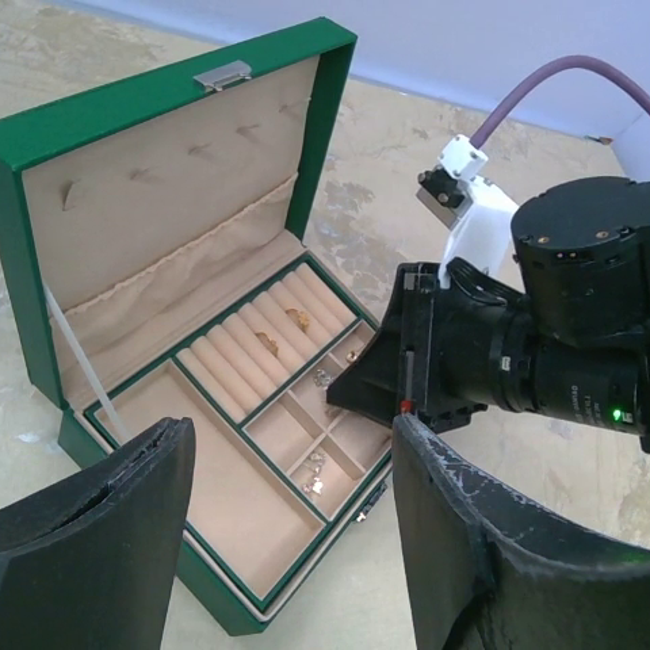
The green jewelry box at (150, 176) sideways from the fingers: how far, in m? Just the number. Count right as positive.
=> -0.080
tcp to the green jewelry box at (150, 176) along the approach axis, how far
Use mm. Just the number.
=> 180
